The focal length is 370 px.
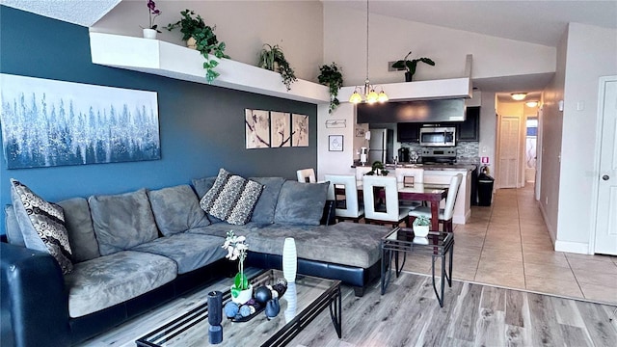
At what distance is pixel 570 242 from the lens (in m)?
4.39

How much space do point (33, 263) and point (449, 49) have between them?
6111 millimetres

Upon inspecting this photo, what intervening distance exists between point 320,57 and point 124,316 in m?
5.70

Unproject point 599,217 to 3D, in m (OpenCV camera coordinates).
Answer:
(3.32, 0.50, 4.22)

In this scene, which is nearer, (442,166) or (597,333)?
(597,333)

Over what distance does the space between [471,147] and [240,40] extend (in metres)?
5.55

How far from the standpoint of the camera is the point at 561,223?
4.43 metres

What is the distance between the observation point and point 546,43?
528 centimetres

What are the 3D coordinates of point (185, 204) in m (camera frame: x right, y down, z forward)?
(-1.28, 0.33, 3.83)

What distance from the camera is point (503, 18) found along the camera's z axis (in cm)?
462

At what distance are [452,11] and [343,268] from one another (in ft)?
12.5

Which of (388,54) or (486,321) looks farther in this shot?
(388,54)

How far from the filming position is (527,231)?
5430 millimetres

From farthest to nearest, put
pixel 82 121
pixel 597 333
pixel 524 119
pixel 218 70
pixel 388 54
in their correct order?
pixel 524 119 → pixel 388 54 → pixel 218 70 → pixel 82 121 → pixel 597 333

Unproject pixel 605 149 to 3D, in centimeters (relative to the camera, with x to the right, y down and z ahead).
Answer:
(333, -26, 414)

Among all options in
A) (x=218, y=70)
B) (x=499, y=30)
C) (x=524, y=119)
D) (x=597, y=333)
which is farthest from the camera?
(x=524, y=119)

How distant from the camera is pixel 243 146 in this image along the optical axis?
518cm

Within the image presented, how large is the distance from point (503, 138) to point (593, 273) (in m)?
6.99

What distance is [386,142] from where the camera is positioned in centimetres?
788

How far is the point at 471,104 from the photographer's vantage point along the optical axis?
7633mm

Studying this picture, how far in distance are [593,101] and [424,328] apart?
339 centimetres

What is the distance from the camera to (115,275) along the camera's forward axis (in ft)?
8.34
